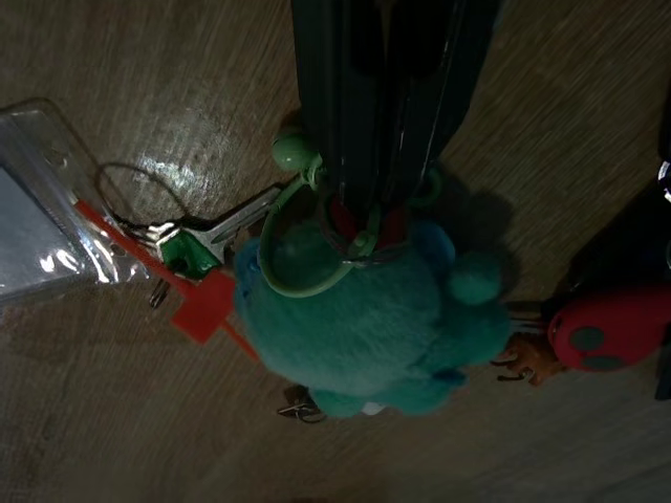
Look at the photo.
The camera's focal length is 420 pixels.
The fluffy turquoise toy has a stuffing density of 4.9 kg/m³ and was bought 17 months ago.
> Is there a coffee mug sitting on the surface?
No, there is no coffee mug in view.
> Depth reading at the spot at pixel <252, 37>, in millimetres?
Approx. 117 millimeters
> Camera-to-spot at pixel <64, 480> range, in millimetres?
Approx. 341 millimeters
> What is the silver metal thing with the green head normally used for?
It is a key, normally used for opening and closing a lock.
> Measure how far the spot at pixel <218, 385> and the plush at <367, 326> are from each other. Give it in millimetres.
Approx. 152 millimeters
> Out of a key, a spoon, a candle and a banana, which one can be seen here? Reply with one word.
Key
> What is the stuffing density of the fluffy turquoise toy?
4.9 kg/m³
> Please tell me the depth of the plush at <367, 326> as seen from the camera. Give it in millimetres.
Approx. 125 millimeters
